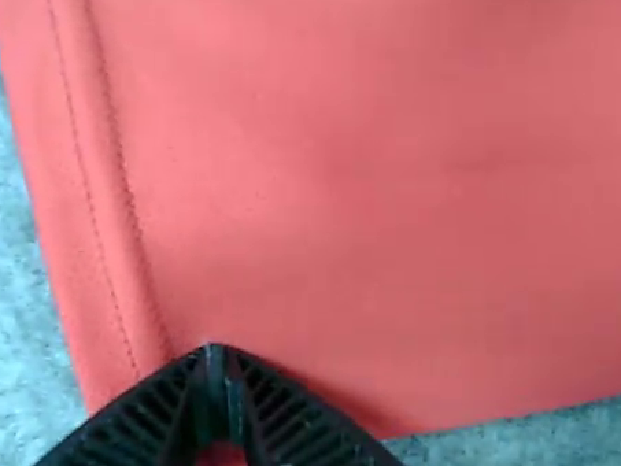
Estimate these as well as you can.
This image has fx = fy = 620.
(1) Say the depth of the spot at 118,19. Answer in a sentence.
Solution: Seen from the camera, the spot at 118,19 lies at a depth of 122 millimeters.
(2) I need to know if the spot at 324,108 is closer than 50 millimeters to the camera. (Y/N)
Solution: N
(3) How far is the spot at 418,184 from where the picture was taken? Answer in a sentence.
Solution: The spot at 418,184 is at a depth of 127 millimeters.
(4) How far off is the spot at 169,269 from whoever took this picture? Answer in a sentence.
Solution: The z-distance from the camera to the spot at 169,269 is 123 millimeters.
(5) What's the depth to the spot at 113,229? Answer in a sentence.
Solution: The distance from the camera to the spot at 113,229 comes out to 120 millimeters.
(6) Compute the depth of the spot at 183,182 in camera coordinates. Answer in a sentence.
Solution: The photo places the spot at 183,182 at a depth of 123 millimeters.
